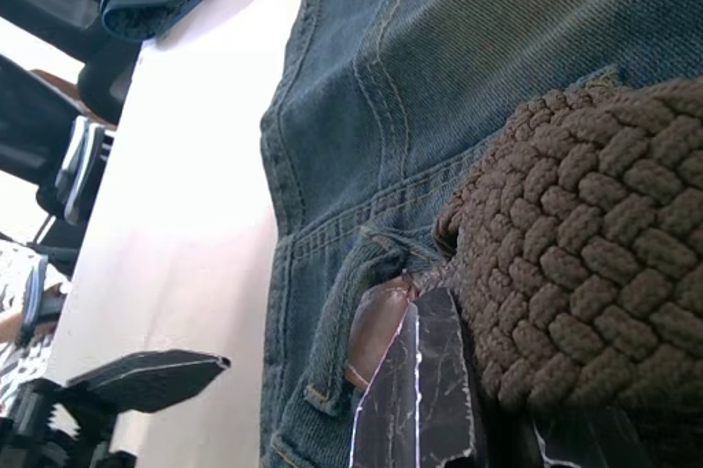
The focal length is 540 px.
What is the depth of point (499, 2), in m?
0.18
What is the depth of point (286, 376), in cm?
22.2
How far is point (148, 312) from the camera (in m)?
0.39
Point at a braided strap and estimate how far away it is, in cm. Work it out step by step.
Pixel: (659, 239)
Endpoints: (650, 88), (661, 402)
Size in pixels = √((661 - 650)² + (402 - 88)²) = 314 px
Real size ≈ 3.6 cm
Distance = focal length · real size / size in pixels = 540 · 3.6 / 314 = 6.2 cm
